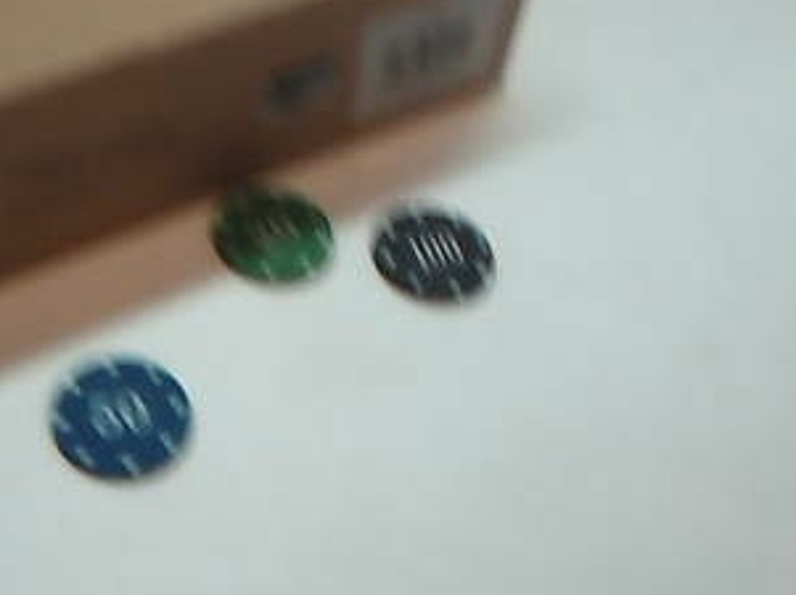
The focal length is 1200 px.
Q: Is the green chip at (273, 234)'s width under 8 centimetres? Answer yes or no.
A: Yes.
